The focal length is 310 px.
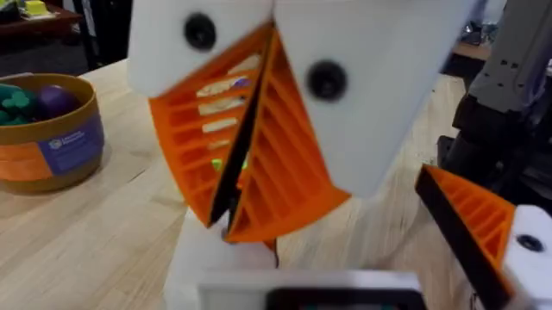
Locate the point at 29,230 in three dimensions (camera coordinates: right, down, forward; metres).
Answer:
(-0.258, 0.077, 0.333)

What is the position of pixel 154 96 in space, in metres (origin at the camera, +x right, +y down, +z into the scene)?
(-0.045, -0.024, 0.119)

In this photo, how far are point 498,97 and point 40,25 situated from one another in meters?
1.548

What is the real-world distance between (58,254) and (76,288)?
4.8cm

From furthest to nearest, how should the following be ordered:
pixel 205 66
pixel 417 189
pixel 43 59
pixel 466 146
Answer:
pixel 43 59 → pixel 466 146 → pixel 417 189 → pixel 205 66

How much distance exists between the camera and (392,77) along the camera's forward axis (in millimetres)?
84

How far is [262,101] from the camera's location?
0.110m

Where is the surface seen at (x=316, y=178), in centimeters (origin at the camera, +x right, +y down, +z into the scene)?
(1.6, 0.8, 11.5)

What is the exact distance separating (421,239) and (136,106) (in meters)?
0.503

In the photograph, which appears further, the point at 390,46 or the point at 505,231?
the point at 505,231

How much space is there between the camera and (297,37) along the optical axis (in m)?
0.089

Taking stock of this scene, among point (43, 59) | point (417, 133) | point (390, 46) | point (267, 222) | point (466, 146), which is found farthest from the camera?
point (43, 59)

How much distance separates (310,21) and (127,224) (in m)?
0.337

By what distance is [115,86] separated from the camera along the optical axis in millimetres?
623

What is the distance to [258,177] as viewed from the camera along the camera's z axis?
12.3cm

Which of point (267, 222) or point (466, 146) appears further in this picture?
point (466, 146)

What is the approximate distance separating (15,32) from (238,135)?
4.897 feet

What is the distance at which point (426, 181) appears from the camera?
19.5cm

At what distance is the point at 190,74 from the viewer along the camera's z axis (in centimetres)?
11.0

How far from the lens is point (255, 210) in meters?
0.133

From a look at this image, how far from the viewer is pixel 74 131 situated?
35.2 cm

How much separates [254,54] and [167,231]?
0.290 m

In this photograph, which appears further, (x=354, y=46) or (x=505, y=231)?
(x=505, y=231)
